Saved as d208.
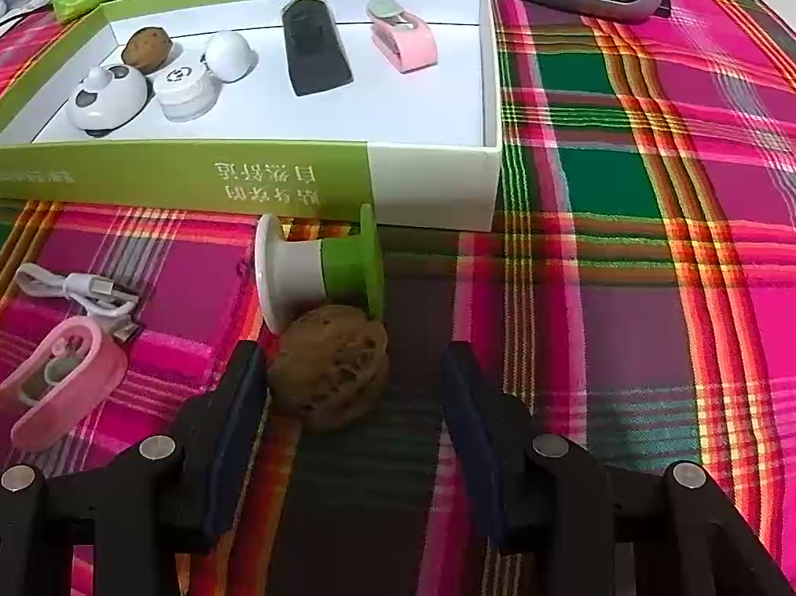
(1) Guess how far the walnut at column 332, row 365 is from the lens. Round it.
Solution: 0.11 m
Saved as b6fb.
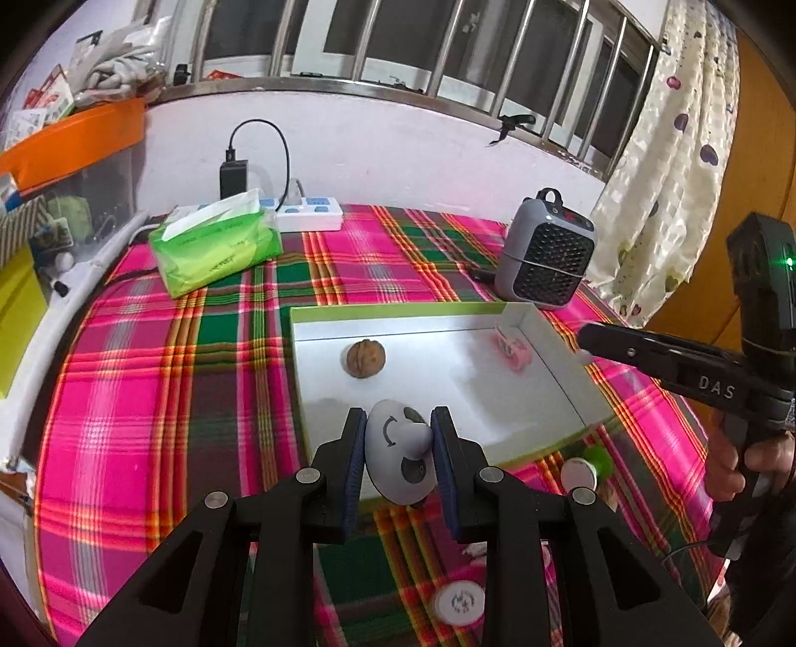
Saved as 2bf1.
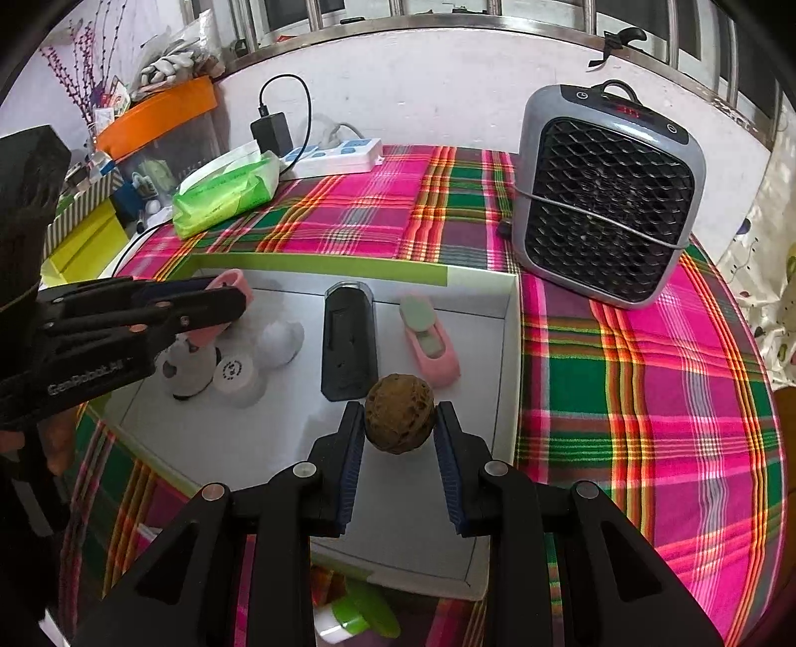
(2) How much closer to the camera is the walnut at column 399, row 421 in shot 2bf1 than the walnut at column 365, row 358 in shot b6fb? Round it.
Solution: 0.11 m
